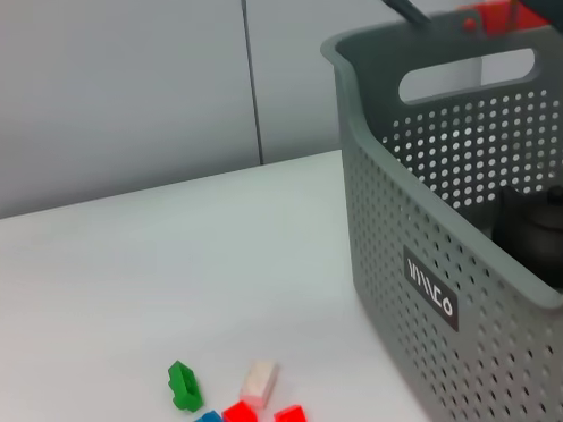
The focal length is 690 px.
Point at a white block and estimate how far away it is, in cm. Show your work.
Pixel: (259, 381)
Endpoints: (246, 378), (272, 388)
Apparent size = √((272 − 246)² + (388 − 378)²) = 28 px
Real size ≈ 1.7 cm
Depth = focal length × real size / apparent size = 690 × 1.7 / 28 = 41.9 cm
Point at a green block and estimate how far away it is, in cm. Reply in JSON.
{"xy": [184, 385], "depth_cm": 43.9}
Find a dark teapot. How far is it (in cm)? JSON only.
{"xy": [547, 229], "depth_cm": 49.0}
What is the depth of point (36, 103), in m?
0.685
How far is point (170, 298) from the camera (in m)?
0.548
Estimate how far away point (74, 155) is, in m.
0.716
